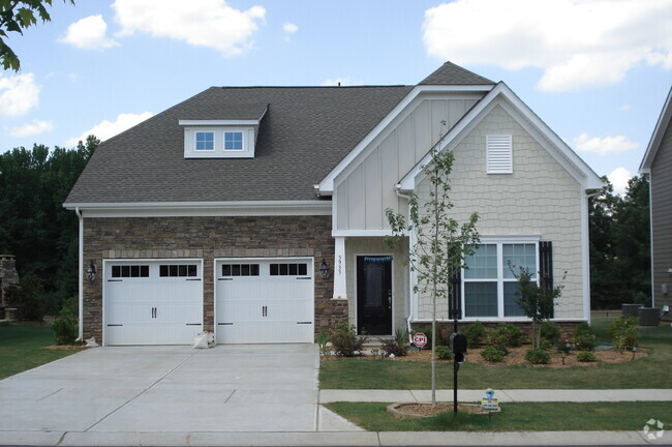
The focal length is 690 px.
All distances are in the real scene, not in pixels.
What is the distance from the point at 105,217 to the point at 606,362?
13.2 meters

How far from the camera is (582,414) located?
34.3 ft

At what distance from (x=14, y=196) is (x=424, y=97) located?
41.2 m

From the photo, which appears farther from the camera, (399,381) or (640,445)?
(399,381)

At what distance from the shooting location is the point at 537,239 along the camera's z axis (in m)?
17.8

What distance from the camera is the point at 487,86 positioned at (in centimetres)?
1852

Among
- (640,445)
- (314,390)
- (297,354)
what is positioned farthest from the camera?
(297,354)

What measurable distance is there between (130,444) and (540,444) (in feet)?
17.7

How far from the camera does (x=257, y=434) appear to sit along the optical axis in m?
9.49

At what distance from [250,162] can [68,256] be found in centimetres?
3015

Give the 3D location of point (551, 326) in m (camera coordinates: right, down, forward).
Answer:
(5.35, 2.55, 17.20)

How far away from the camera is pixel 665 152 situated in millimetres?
25016

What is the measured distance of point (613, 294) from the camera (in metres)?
45.8

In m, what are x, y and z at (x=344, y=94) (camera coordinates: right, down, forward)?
(0.31, -4.60, 24.73)

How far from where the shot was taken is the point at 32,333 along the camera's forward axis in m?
24.8

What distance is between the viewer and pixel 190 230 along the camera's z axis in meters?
19.0

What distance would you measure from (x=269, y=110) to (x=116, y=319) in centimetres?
871

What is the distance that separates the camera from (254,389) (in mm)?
12648

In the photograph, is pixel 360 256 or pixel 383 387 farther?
pixel 360 256

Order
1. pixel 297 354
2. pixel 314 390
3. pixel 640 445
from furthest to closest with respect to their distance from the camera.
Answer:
1. pixel 297 354
2. pixel 314 390
3. pixel 640 445

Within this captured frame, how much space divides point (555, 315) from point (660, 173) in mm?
10922

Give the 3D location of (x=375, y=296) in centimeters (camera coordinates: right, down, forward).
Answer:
(112, 205, 1950)

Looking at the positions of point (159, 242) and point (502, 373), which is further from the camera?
point (159, 242)
